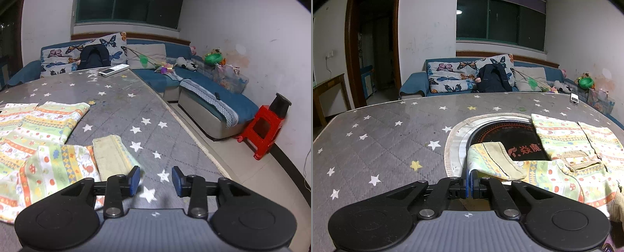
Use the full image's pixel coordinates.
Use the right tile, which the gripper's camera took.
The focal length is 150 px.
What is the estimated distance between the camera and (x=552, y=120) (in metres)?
0.365

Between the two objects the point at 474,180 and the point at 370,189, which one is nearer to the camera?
the point at 474,180

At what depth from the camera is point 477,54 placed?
1.901 metres

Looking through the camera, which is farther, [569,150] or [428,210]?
[569,150]

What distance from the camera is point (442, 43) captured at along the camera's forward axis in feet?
5.282

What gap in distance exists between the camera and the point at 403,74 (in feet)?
5.614

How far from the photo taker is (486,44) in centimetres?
209.3

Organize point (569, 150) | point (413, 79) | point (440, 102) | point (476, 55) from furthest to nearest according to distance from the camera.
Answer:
point (476, 55), point (413, 79), point (440, 102), point (569, 150)

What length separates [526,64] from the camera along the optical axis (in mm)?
1867

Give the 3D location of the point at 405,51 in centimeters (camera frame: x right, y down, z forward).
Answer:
(-85.8, -113.3, 153.6)

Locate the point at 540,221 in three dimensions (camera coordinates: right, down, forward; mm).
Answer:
(31, 37, 49)

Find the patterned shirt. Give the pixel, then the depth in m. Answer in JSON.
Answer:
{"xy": [564, 155], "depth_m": 0.247}

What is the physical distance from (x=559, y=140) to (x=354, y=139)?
1.627ft

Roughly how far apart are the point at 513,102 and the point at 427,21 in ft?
5.873

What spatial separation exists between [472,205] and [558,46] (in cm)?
318.7

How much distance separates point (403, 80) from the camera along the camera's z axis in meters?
1.759

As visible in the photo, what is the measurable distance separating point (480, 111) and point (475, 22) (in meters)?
2.563

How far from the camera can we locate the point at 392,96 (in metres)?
2.464
